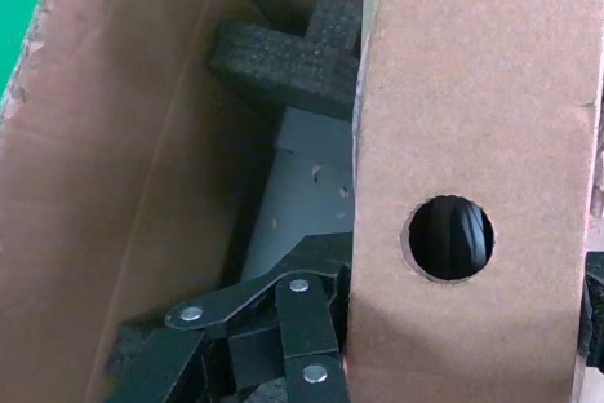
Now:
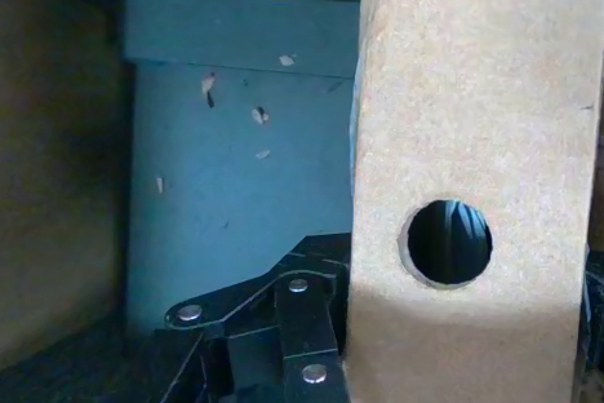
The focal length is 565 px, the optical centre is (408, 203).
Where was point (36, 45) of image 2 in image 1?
[225, 131]
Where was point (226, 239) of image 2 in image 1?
hidden
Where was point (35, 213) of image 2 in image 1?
[198, 227]
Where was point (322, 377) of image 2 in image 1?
on the gripper
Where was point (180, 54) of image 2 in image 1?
[306, 150]
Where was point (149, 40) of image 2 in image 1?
[290, 139]
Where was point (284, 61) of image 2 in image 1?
hidden
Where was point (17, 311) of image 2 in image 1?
[175, 284]
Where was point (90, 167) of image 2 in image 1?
[229, 207]
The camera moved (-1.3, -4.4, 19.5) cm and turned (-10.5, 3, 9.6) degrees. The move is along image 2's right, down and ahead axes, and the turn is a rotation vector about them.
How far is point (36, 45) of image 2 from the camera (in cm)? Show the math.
Same point in image 1: (225, 131)
Lens distortion: small
Without the rotation = (225, 131) rotated by (10.5, -3, -9.6) degrees = (165, 57)
Shift in x = 165 - 36 = 129 px
Pixels from centre = 165 - 408 = -243 px
Depth = (focal length * move right - pixels from centre * move ahead) / shift = (565 * (-1.3) - (-243) * 19.5) / 129 = (-734.5 - (-4738.5)) / 129 = 4004 / 129 = 31.0 cm
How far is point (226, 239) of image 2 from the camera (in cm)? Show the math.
Same point in image 1: hidden, so can't triangulate
Estimated depth: about 33.5 cm
